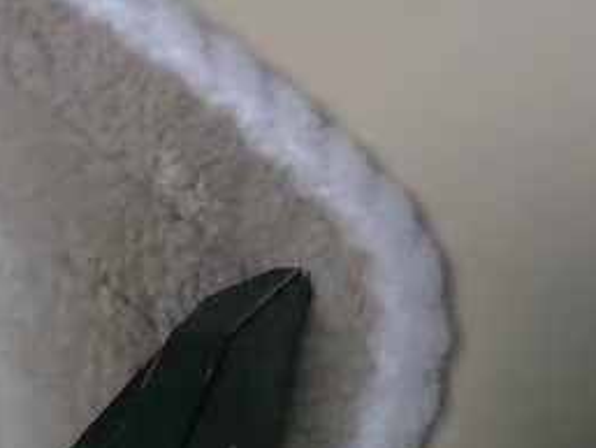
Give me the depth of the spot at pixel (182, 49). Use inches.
5 inches
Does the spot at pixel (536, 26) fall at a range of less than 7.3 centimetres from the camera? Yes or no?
no
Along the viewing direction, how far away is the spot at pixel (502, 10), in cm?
14 centimetres
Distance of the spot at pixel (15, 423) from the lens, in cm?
12 centimetres
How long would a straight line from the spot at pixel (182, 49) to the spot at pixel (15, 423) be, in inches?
2 inches
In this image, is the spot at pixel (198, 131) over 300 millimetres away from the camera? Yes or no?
no
